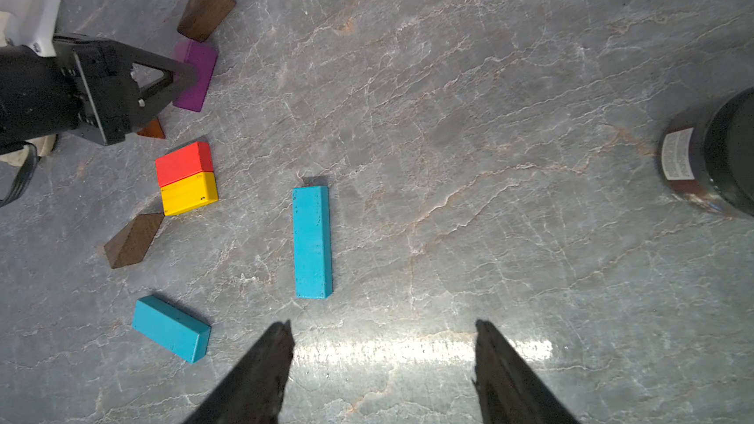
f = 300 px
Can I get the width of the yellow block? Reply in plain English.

That'd be about 3.1 cm.

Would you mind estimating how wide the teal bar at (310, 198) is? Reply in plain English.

I'd put it at 3.2 cm.

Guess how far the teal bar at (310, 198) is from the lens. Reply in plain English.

Around 26.0 cm.

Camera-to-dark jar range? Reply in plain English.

It's about 15.1 cm away.

